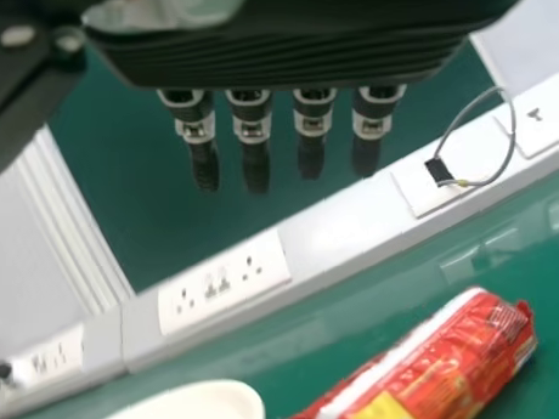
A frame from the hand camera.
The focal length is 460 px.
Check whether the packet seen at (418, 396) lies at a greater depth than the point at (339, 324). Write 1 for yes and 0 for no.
0
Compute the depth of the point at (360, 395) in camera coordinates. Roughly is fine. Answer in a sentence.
Seen from the camera, the point at (360, 395) lies at a depth of 204 millimetres.
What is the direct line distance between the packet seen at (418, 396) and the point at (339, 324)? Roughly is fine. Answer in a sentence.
distance from the packet seen at (418, 396) to the point at (339, 324) is roughly 245 millimetres
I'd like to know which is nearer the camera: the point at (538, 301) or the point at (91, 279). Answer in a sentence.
Between the point at (538, 301) and the point at (91, 279), the one closer to the camera is the point at (538, 301).
